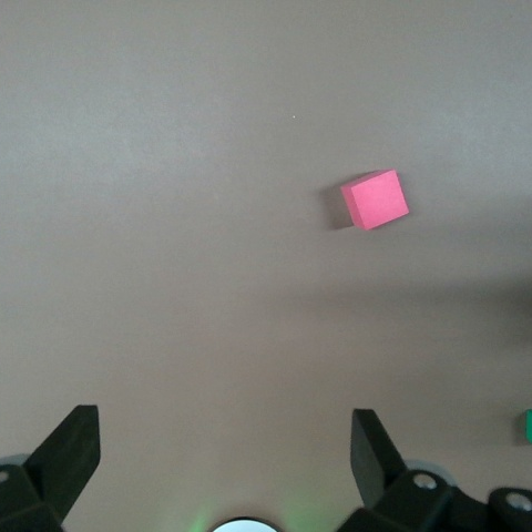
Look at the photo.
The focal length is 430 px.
fingertips to the pink foam cube under 1 m? (Y/N)
Answer: Y
